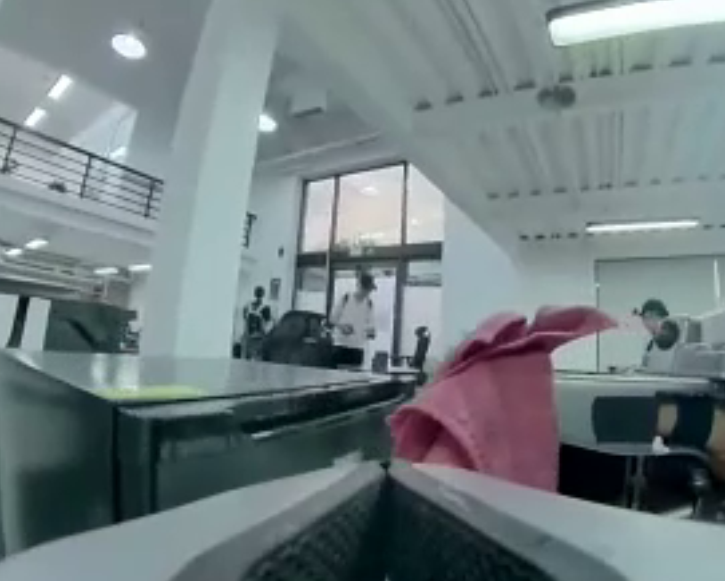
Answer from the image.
Can you tell me whether point (201, 57) or point (378, 1) is closer to the camera? Reply in plain English.
Point (201, 57) is closer to the camera.
Depth check: which is nearer the camera, the fridge at (159, 435) or point (581, 33)? Reply in plain English.
The fridge at (159, 435), it seems.
Does point (185, 121) appear closer to the camera than point (656, 186) in this picture? Answer yes or no.
yes
Distance of point (506, 137) from the lens (m)? Reply in plain English.
It's about 2.98 m away.
depth of point (389, 25)
Give it in m. Reply in plain English.
Estimated at 1.93 m.
